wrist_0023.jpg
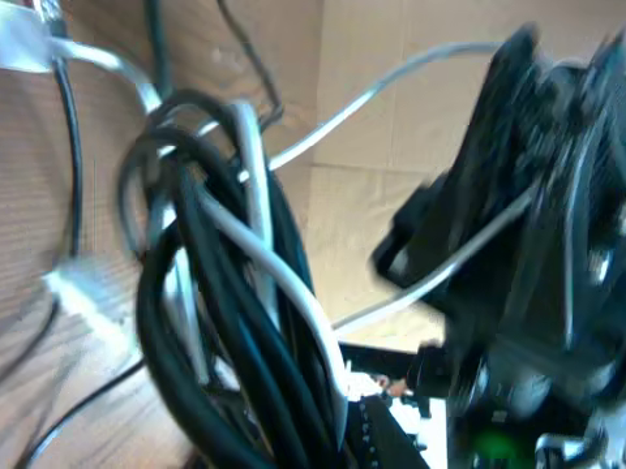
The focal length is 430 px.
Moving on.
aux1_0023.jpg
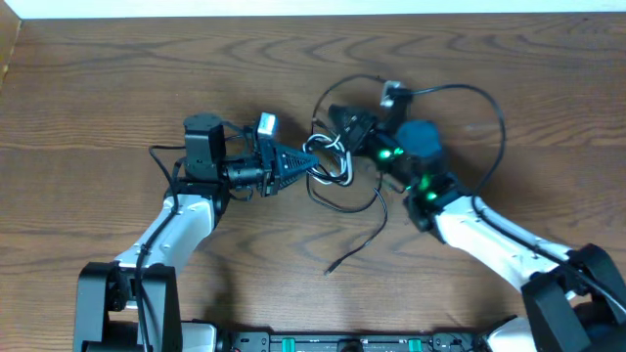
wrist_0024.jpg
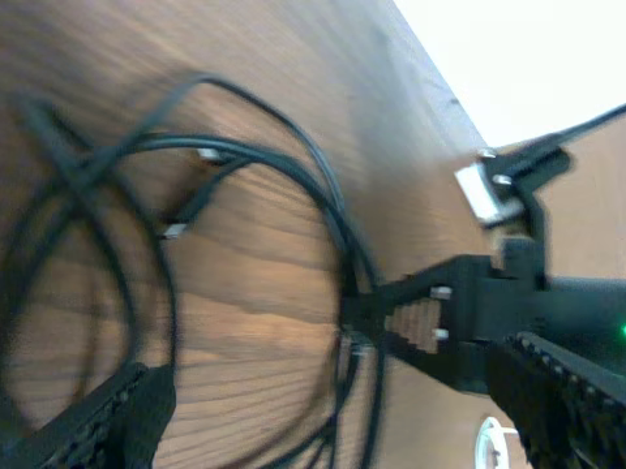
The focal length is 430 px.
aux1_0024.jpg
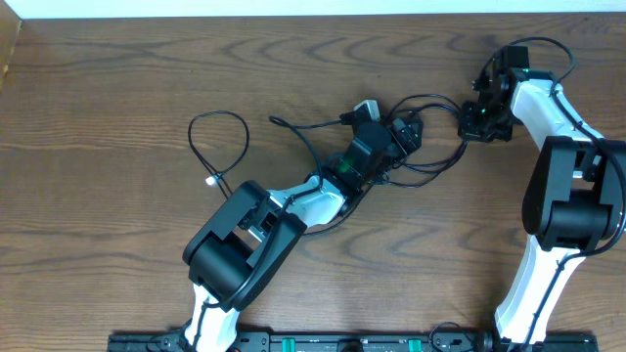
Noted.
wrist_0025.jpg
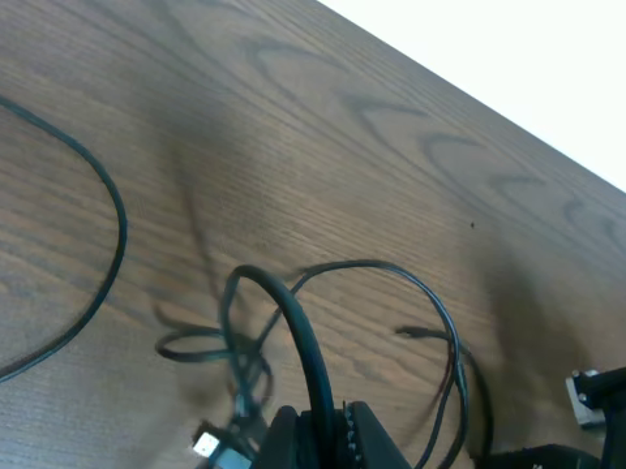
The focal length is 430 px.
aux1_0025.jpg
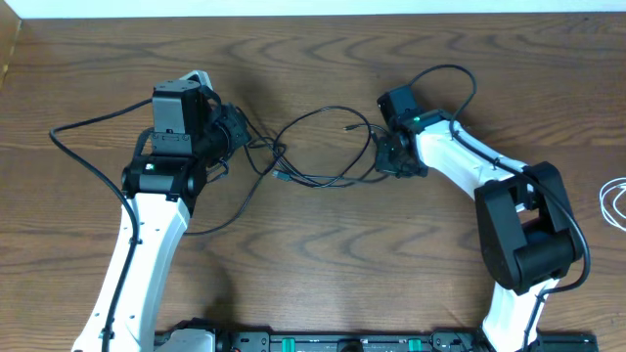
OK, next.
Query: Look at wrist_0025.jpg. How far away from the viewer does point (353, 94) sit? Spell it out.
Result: forty-one centimetres
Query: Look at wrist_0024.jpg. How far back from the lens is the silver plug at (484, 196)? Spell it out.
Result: twenty-three centimetres
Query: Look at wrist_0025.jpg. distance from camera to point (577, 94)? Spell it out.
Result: forty-nine centimetres
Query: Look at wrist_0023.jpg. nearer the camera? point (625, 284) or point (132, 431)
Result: point (625, 284)
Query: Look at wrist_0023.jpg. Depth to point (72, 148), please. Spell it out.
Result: twenty-four centimetres
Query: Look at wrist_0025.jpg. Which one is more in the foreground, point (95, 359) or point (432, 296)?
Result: point (95, 359)
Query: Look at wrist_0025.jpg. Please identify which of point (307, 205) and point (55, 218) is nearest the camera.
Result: point (55, 218)
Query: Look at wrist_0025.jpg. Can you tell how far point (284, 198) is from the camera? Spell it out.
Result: thirty-four centimetres
